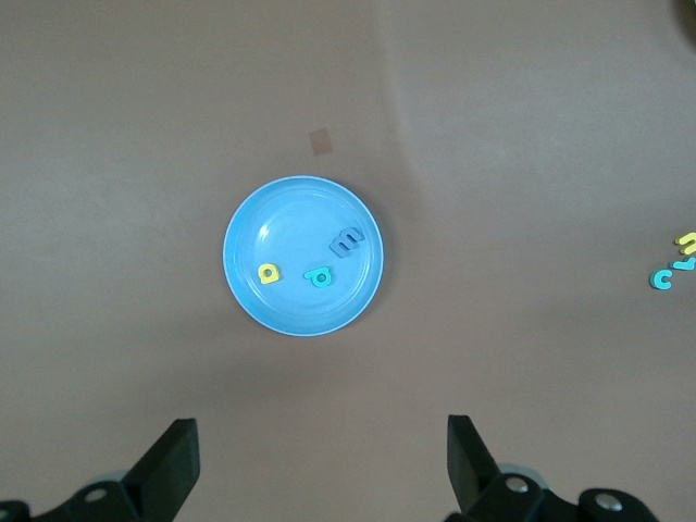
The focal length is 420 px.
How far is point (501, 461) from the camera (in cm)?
56.3
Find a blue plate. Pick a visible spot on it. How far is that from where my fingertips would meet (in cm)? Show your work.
Where the fingertips would meet: at (325, 425), depth ≈ 16.4 cm
Blue plate: at (302, 250), depth ≈ 53.8 cm
Forward = object depth − fingertip depth = 53.8 − 16.4 = 37.4 cm
Right of the fingertips ≈ -5.1 cm
Down from the fingertips ≈ -8.1 cm
Straight-line distance = √(forward² + right² + down²) = √(37.4² + (-5.1)² + (-8.1)²) = 38.6 cm
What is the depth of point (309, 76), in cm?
51.6
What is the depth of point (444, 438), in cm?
56.3
